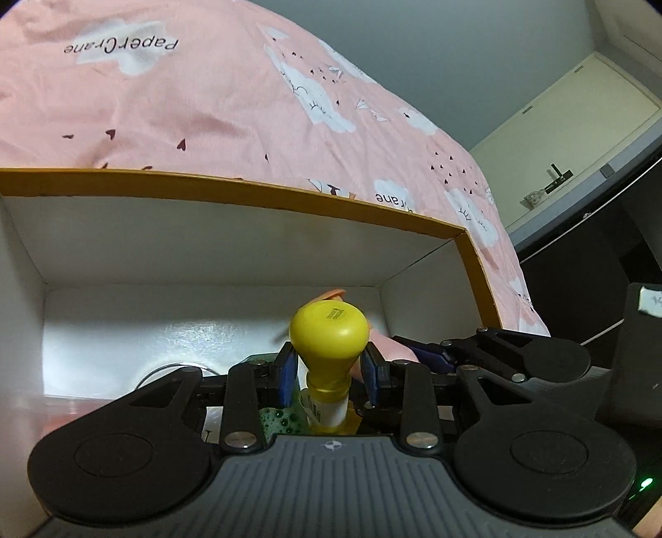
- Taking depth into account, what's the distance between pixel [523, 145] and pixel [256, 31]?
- 221.5 centimeters
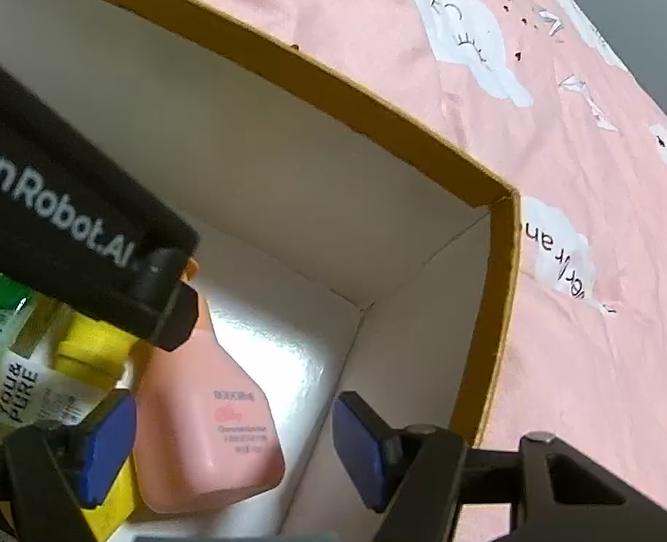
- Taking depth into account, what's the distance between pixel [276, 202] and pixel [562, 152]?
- 45.4 centimeters
